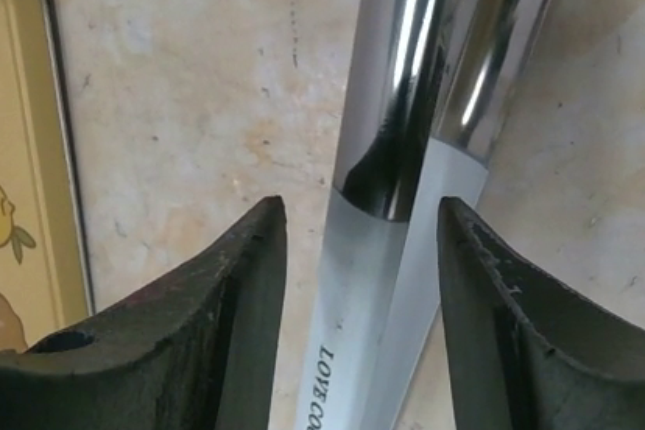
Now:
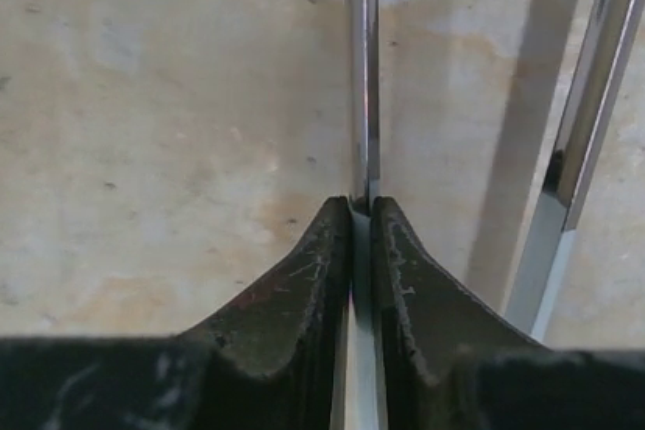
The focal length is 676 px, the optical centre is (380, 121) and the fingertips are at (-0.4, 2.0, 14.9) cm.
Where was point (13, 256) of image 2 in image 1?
[117, 200]
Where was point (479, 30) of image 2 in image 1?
out of view
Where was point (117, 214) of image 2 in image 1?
[163, 158]
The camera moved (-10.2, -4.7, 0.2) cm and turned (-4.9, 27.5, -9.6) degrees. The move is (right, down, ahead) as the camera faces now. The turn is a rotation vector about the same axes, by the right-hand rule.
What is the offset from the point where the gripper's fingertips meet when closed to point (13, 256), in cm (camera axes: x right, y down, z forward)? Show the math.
Match in image 1: (117, 200)
Lens distortion: small
Corrected for the turn = (117, 200) rotated by (4.9, -27.5, 9.6) degrees = (-397, 63)
Disparity in x = -397 - 13 = -410 px
Pixels from centre = -397 - 380 = -777 px
Depth = (focal length * move right - pixels from centre * move ahead) / disparity = (676 * (-10.2) - (-777) * 0.2) / (-410) = (-6895.2 - (-155.4)) / (-410) = -6739.8 / (-410) = 16.4 cm
Right of the camera = (x - centre x) * depth / focal length = (13 - 380) * 16.4 / 676 = -8.9 cm
Down from the camera = (y - centre y) * depth / focal length = (256 - 121) * 16.4 / 676 = 3.3 cm
From the fingertips = (right, down, depth) - fingertips = (-8.9, 3.3, 16.4) - (-0.4, 2.0, 14.9) = (-8.5, 1.3, 1.5) cm
Is that point where the fingertips would close? no
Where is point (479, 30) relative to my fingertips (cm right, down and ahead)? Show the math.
Match in image 1: out of view, so can't triangulate
Estimated depth ~ 14.9 cm
Right of the camera = (x - centre x) * depth / focal length = (479 - 380) * 14.9 / 676 = 2.2 cm
Down from the camera = (y - centre y) * depth / focal length = (30 - 121) * 14.9 / 676 = -2.0 cm
From the fingertips = (right, down, depth) - fingertips = (2.2, -2.0, 14.9) - (-0.4, 2.0, 14.9) = (2.6, -4.0, 0.0) cm
Is that point where the fingertips would close? no
